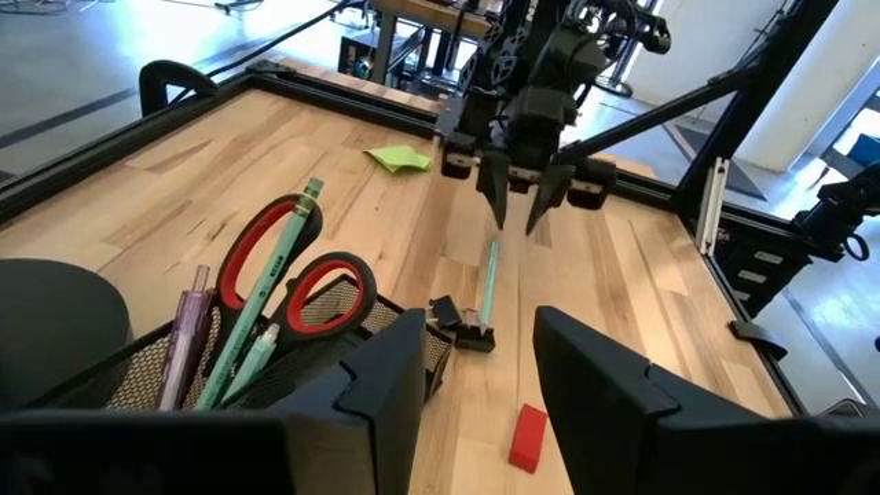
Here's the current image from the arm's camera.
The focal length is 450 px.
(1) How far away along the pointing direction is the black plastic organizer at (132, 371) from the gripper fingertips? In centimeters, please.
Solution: 8.3 centimeters.
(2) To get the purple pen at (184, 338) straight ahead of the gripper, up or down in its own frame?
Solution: Down.
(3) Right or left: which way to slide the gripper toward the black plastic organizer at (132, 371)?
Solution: Left.
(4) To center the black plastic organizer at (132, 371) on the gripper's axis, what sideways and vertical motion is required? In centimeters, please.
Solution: Left: 16.0 centimeters, then down: 7.2 centimeters.
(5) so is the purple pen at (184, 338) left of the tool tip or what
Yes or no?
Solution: Yes.
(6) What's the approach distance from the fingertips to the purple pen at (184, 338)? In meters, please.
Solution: 0.084 meters.
